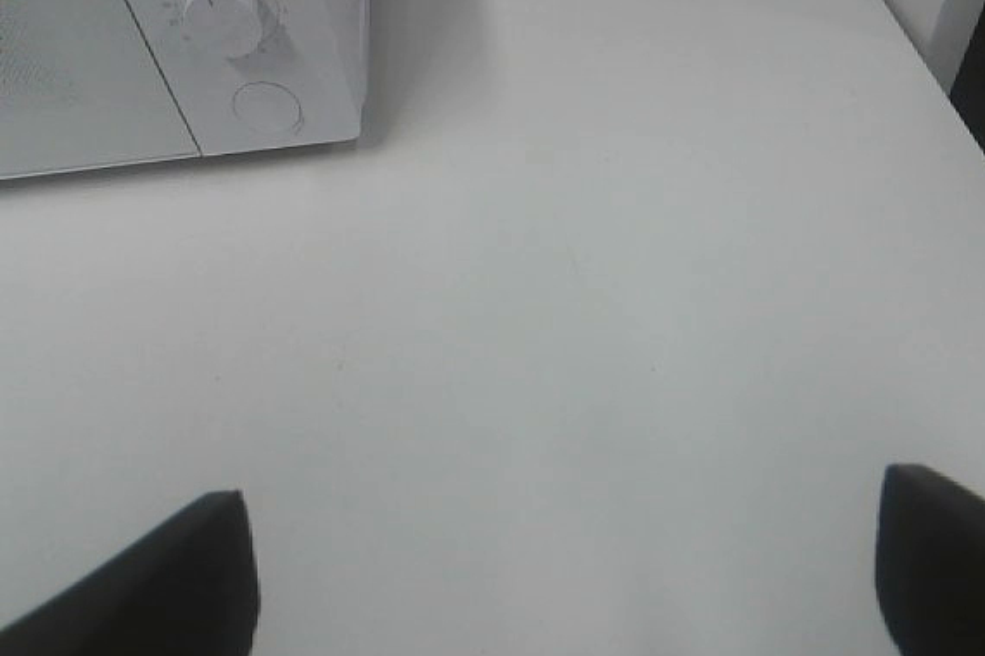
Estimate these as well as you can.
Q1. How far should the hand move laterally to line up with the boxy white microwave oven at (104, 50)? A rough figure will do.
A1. Roughly 22 centimeters left.

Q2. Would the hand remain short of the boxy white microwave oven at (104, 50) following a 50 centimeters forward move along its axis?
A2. No

